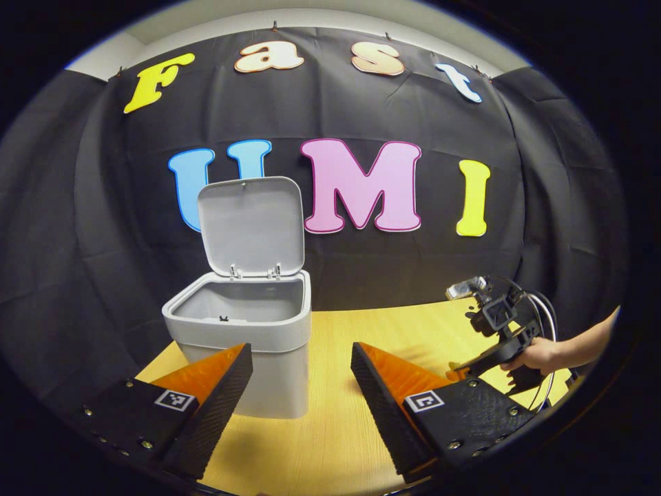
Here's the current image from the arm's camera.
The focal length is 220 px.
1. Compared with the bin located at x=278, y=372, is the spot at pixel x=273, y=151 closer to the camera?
no
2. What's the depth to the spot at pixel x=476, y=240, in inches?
27.0in
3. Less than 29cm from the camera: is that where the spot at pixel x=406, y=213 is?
no
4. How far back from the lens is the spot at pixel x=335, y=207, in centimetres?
63.0cm
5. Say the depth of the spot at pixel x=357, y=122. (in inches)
21.4in
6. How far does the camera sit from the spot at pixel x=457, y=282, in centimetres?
74.8cm
